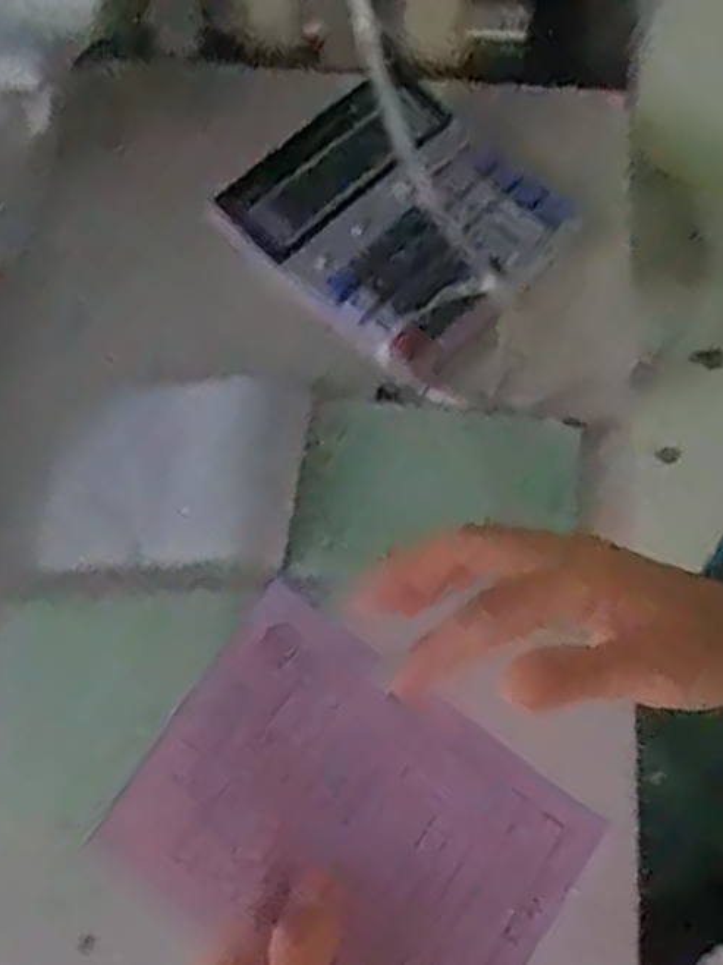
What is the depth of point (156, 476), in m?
0.532
